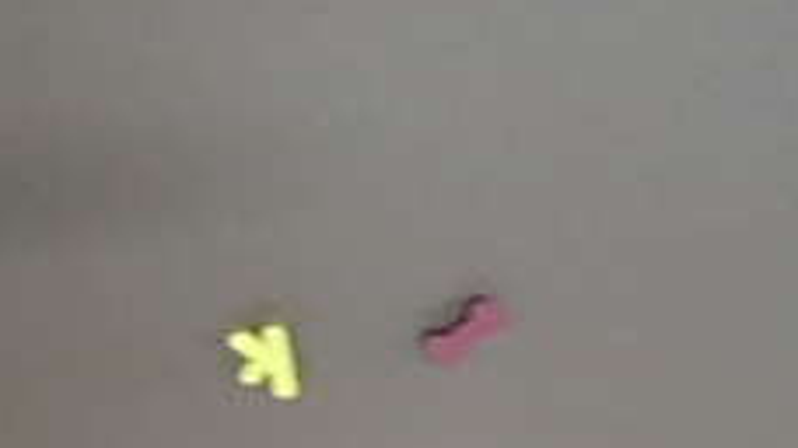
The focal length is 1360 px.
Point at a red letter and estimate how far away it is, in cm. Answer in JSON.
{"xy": [467, 330], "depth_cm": 55.8}
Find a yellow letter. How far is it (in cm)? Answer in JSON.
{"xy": [264, 358], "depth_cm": 55.4}
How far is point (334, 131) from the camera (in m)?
0.522
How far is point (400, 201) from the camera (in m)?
0.536
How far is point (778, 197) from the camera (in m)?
0.549
